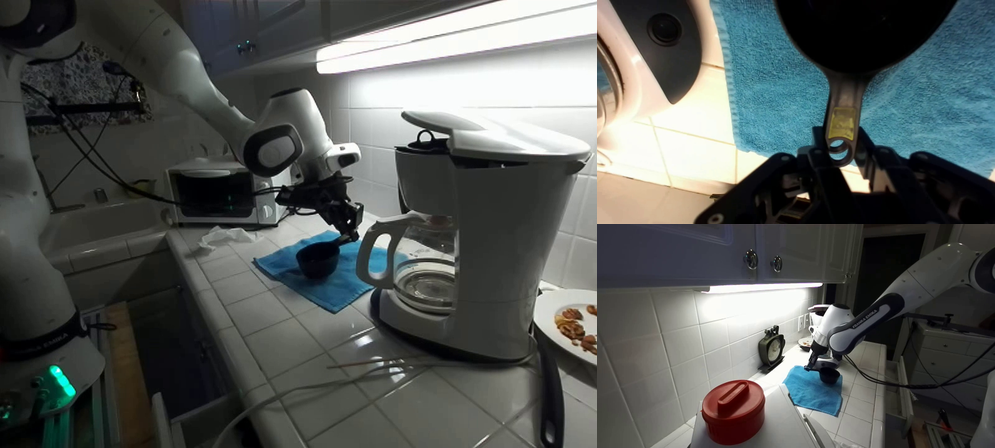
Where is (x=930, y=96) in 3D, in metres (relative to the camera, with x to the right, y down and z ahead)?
(0.121, -0.016, 0.207)

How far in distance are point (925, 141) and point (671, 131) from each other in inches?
11.92

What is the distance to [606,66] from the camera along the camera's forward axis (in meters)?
0.156

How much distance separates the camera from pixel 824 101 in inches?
8.83

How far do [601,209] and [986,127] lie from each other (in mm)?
520

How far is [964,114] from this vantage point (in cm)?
21.3

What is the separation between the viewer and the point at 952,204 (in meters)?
0.110

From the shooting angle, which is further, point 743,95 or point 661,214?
point 661,214

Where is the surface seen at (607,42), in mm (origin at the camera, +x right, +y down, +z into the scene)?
(-130, -49, 157)

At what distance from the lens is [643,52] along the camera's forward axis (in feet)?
0.547

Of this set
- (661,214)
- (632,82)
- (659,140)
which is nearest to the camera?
(632,82)

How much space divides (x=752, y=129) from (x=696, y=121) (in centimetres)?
7.1

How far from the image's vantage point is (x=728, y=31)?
0.192 metres

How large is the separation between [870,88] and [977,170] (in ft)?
0.564

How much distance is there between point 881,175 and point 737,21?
0.514 ft

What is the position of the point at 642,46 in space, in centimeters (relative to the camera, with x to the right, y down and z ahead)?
(-11.2, -4.8, 16.5)

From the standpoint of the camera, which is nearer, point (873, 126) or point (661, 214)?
point (873, 126)

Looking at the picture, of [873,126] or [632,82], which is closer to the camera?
[632,82]

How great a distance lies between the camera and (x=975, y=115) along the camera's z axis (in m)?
0.213

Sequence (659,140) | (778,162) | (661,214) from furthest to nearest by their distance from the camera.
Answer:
1. (661,214)
2. (659,140)
3. (778,162)

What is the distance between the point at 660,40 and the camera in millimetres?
170

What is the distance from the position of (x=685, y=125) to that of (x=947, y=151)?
1.005ft

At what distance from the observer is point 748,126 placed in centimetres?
26.1
